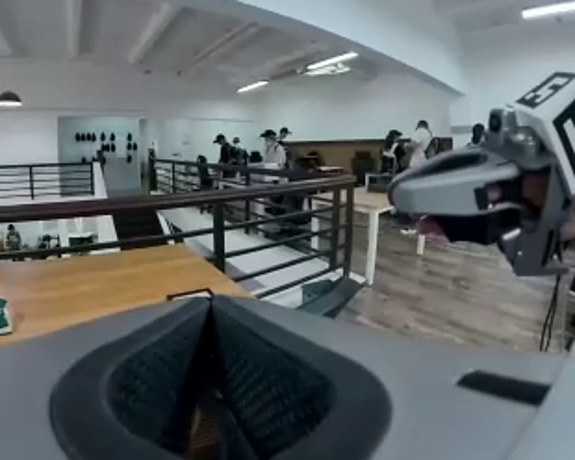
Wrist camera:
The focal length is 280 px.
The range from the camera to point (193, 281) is 98.0 centimeters.
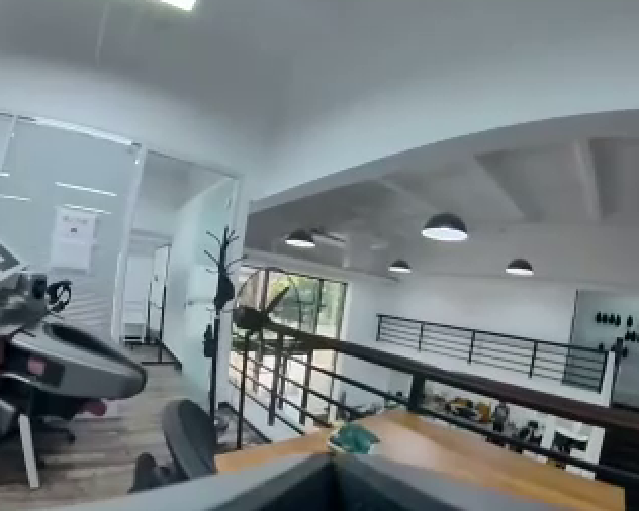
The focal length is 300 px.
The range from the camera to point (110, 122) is 217.7 centimeters.
